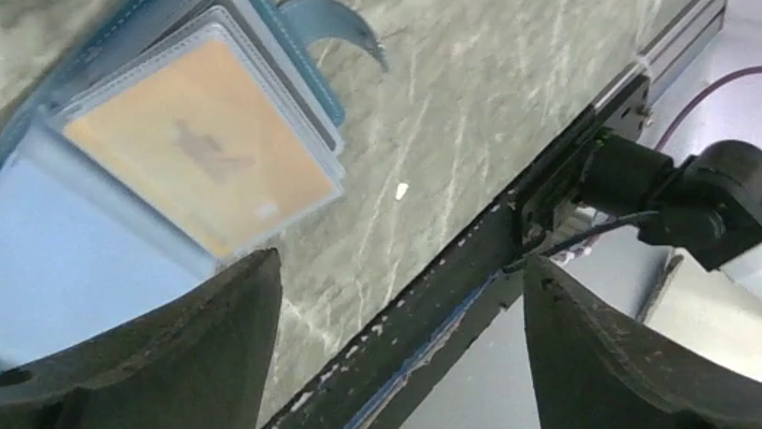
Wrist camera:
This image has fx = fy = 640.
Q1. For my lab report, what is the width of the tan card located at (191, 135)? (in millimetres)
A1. roughly 53 mm

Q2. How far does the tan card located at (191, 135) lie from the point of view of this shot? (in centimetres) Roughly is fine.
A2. roughly 20 cm

